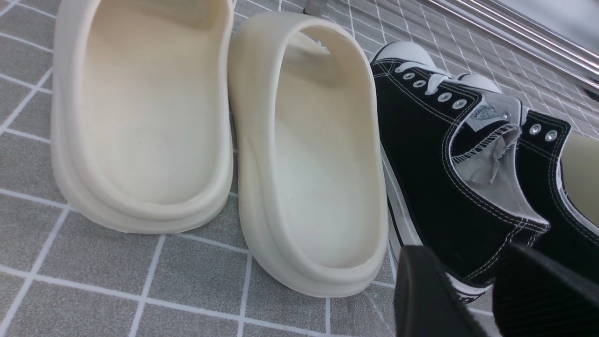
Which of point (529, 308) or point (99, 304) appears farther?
point (99, 304)

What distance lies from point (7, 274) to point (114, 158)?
71 millimetres

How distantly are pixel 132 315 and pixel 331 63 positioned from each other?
20.6 cm

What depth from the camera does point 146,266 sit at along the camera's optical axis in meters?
0.207

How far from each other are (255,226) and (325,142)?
9.5 centimetres

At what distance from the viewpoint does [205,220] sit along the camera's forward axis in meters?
0.223

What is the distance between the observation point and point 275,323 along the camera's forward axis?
217mm

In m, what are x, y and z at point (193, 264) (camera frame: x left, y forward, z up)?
(0.056, 0.219, -0.047)

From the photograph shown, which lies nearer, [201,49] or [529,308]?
[529,308]

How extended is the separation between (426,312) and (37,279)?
170 mm

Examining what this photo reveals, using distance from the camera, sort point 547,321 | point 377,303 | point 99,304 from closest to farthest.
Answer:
point 547,321 → point 99,304 → point 377,303

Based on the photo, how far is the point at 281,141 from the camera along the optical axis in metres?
0.285

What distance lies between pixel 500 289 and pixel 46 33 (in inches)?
12.22

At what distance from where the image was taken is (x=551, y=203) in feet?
0.824

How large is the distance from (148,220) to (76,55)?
8.2cm

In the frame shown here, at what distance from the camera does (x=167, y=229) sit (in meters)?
0.213

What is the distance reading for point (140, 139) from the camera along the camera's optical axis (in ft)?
0.784

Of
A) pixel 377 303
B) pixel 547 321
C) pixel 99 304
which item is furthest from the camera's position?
pixel 377 303

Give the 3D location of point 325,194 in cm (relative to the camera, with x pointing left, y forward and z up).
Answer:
(-1.5, 27.0, -1.3)

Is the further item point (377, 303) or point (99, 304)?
point (377, 303)

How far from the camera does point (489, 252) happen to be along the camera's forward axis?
235 millimetres

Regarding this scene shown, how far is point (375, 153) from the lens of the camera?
28.7 cm

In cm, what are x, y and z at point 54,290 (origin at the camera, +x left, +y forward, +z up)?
(10.6, 18.2, -5.0)
